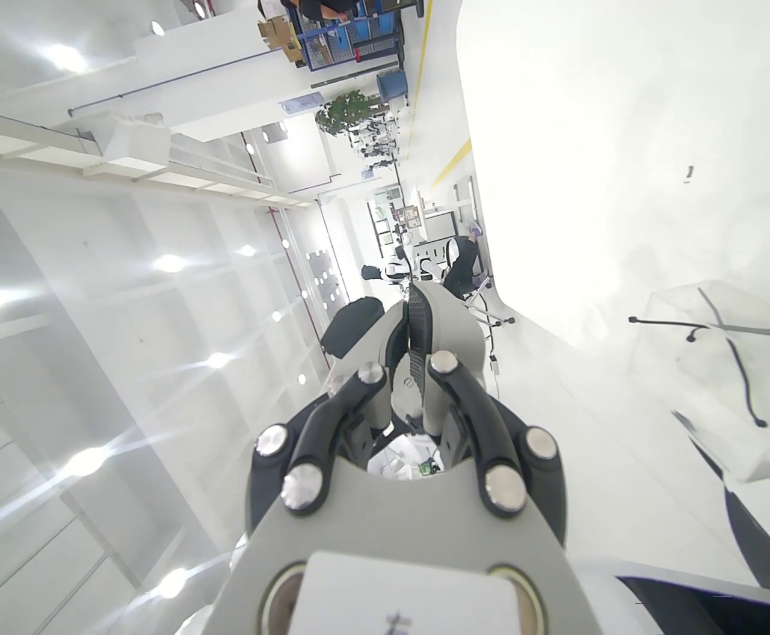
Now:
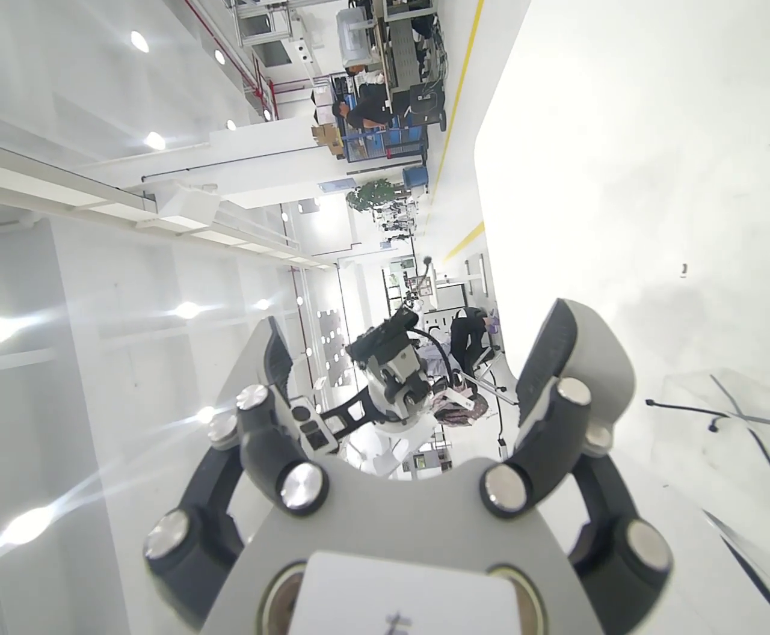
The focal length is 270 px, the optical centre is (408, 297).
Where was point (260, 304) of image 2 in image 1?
[244, 250]
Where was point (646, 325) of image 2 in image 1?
[639, 242]
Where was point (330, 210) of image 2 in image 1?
[300, 135]
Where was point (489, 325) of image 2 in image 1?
[479, 251]
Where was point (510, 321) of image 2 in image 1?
[499, 248]
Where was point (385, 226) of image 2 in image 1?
[364, 151]
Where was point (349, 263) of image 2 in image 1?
[330, 198]
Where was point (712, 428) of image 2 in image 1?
[690, 338]
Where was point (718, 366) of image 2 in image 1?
[708, 278]
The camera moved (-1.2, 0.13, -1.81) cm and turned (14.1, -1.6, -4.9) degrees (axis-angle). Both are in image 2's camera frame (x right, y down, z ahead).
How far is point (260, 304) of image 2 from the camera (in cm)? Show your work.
In image 1: (244, 250)
Lens distortion: small
Without the rotation = (244, 250) rotated by (-14.1, 1.6, 4.9) degrees = (259, 304)
Shift in x = 259 - 260 = -1 px, too small to triangulate
Depth: about 621.2 cm
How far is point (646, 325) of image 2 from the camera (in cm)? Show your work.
In image 1: (639, 242)
Lens distortion: small
Without the rotation = (639, 242) rotated by (-14.1, 1.6, 4.9) degrees = (651, 329)
Shift in x = 651 - 646 = 5 px, too small to triangulate
Depth: about 25.9 cm
